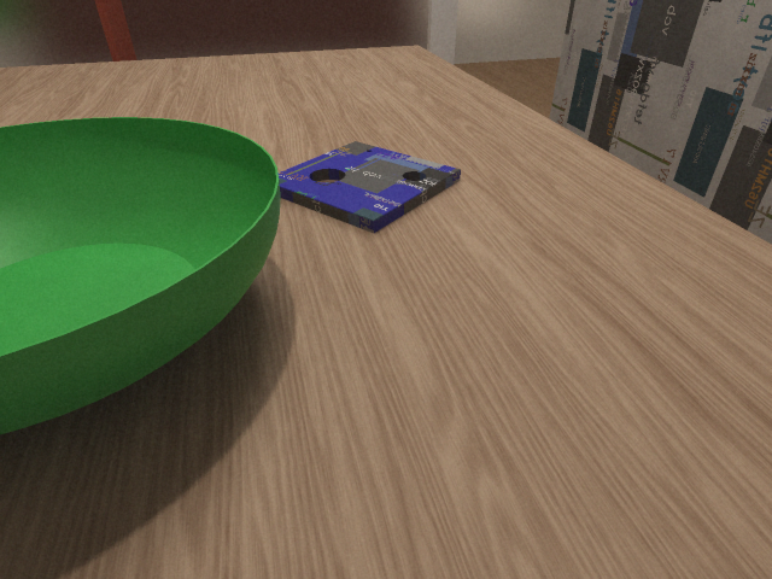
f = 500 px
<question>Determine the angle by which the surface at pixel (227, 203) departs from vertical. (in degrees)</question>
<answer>44</answer>
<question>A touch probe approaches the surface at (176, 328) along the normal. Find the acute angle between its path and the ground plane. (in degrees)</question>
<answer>15</answer>
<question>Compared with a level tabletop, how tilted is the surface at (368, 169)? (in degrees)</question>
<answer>0</answer>
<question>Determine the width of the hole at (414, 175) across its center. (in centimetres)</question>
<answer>2</answer>
